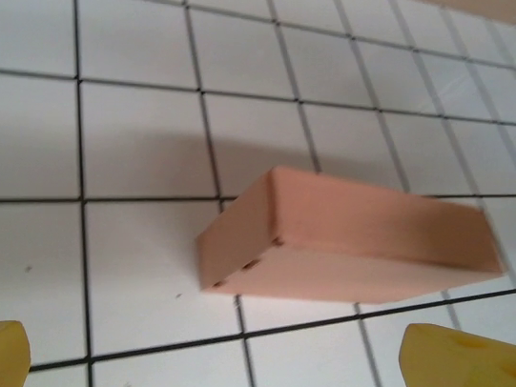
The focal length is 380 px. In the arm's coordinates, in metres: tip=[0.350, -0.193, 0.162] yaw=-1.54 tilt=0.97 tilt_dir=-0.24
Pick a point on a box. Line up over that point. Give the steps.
Box: at (304, 234)
Where the gripper would land: (119, 367)
Error right in the image ≈ 0.063 m
Error up in the image ≈ 0.054 m
Image right, in the arm's axes = (cos(yaw), sin(yaw)) = (cos(-1.54), sin(-1.54)) = (0.031, -1.000)
Image up, in the arm's axes = (-sin(yaw), cos(yaw)) = (1.000, 0.031)
Move = error right × image right + error up × image up = 0.063 × (0.031, -1.000) + 0.054 × (1.000, 0.031) = (0.056, -0.061) m
New position = tip + move = (0.350, -0.193) + (0.056, -0.061) = (0.406, -0.254) m
Length of the move = √(0.056² + (-0.061)²) = 0.083 m
Lined up already (within 0.02 m)? 0.083 ≥ 0.02, so no
